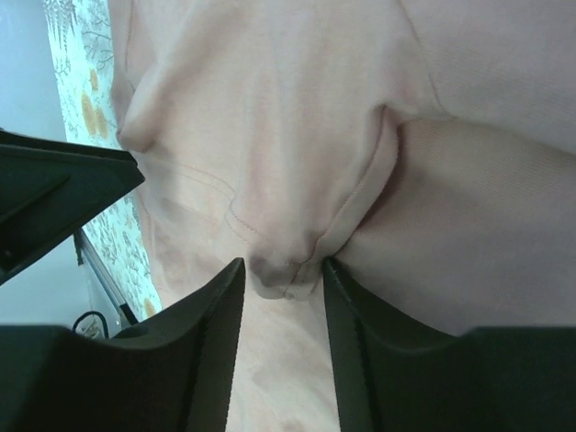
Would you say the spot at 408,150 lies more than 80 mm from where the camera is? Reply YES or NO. YES.
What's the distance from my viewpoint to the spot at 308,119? 123 mm.
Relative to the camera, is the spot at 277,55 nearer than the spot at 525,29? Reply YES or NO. NO.
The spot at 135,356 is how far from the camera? 45 mm.
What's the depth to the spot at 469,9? 83 mm.
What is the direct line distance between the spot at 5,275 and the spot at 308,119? 155 mm.
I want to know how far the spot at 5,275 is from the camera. 164 mm.
